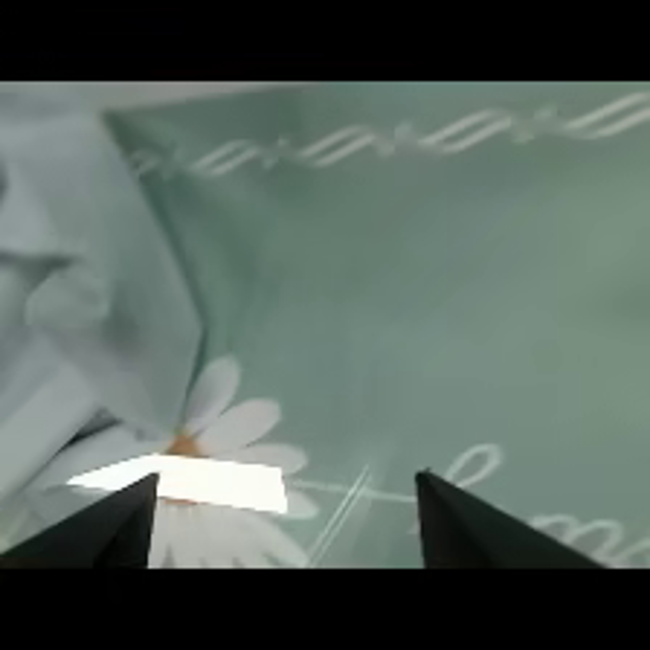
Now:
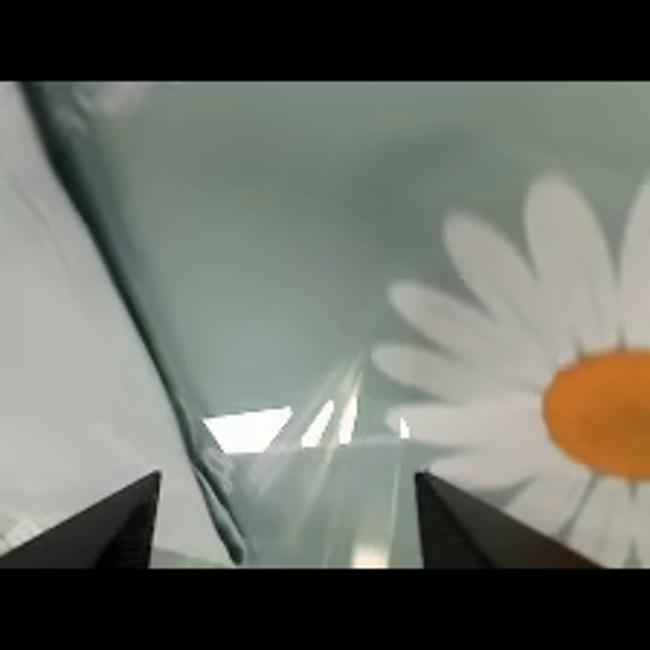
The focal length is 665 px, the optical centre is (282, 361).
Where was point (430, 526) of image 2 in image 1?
on the gripper
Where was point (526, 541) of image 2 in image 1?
on the gripper
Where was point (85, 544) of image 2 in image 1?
on the gripper
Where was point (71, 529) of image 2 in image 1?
on the gripper
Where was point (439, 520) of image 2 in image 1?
on the gripper
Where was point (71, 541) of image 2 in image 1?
on the gripper
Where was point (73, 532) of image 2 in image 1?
on the gripper
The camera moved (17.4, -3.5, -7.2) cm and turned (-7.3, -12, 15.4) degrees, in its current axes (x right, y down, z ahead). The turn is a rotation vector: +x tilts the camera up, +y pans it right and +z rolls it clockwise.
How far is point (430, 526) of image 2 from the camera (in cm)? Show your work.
In image 1: it moves with the camera, so can't triangulate
Depth: about 18.1 cm
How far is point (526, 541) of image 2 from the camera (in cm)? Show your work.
In image 1: it moves with the camera, so can't triangulate
Depth: about 14.4 cm
